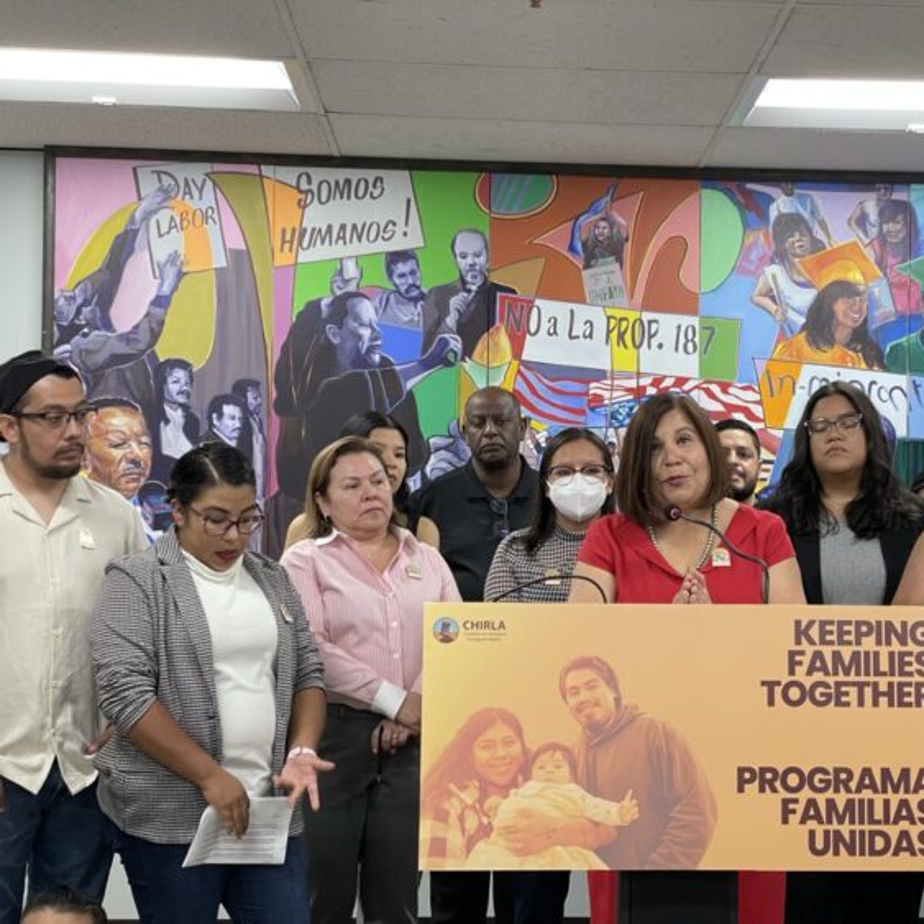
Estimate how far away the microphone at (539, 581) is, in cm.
281.2
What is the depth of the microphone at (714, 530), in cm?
279.9
